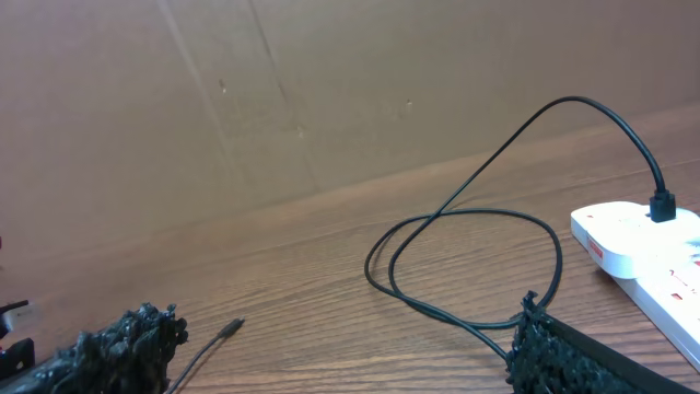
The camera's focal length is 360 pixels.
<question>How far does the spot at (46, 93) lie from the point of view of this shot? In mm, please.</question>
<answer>Roughly 640mm from the viewpoint.</answer>
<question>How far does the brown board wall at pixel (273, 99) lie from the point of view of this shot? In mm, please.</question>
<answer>Roughly 601mm from the viewpoint.</answer>
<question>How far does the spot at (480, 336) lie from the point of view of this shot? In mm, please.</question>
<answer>Roughly 284mm from the viewpoint.</answer>
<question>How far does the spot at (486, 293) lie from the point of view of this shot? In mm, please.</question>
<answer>Roughly 330mm from the viewpoint.</answer>
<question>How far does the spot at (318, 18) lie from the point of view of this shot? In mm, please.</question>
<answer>Roughly 539mm from the viewpoint.</answer>
